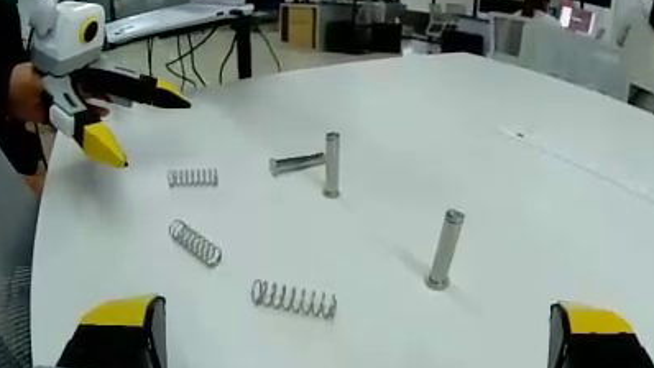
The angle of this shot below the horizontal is 31 deg.
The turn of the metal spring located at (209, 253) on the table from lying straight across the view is 36 deg.
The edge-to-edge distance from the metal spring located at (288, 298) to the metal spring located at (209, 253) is 3.8cm.
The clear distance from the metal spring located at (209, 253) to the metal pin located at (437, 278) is 14.4cm.
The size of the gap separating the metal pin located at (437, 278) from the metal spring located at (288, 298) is 6.4cm.
